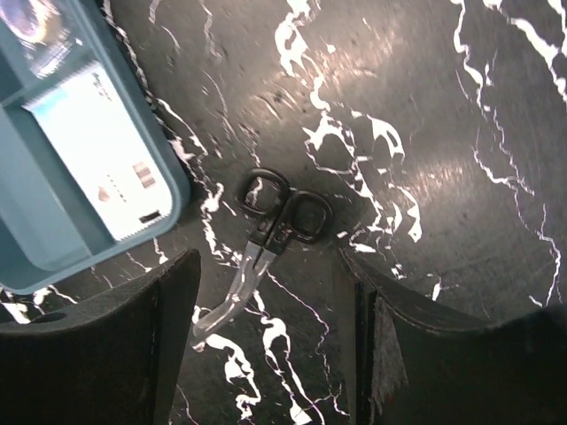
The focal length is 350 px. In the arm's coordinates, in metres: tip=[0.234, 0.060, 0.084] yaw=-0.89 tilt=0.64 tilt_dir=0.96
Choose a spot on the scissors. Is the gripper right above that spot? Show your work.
Scissors: at (276, 227)
Going straight down, the gripper lands at: (291, 212)
Error right in the picture ~ -0.009 m
Error up in the picture ~ -0.011 m
Picture right, in the arm's axes = (cos(yaw), sin(yaw)) = (cos(-0.89), sin(-0.89)) = (0.629, -0.777)
Picture up, in the arm's axes = (-sin(yaw), cos(yaw)) = (0.777, 0.629)
Move = error right * picture right + error up * picture up = -0.009 * (0.629, -0.777) + (-0.011) * (0.777, 0.629) = (-0.014, 0.000) m
Target = tip + move = (0.234, 0.060) + (-0.014, 0.000) = (0.220, 0.060) m
Length of the move = sqrt((-0.014)**2 + 0.000**2) = 0.014 m
Lined up (within 0.02 m)? 0.014 < 0.02, so yes
